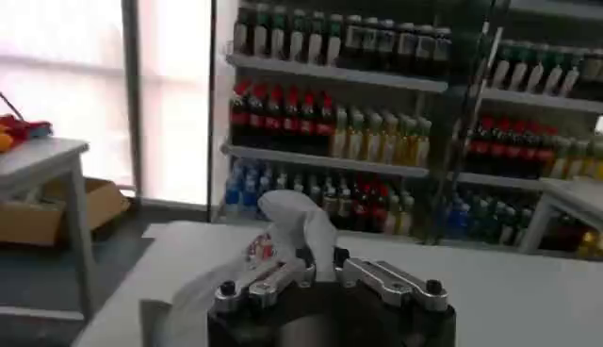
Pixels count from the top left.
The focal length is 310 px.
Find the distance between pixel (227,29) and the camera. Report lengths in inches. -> 46.7 inches.
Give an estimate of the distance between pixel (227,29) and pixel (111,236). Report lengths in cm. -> 132.1 centimetres.
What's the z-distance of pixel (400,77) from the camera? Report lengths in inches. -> 47.4 inches.
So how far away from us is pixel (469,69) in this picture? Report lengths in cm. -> 111.4 centimetres.
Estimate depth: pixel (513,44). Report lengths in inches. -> 48.5 inches.
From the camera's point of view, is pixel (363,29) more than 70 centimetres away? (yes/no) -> Yes.
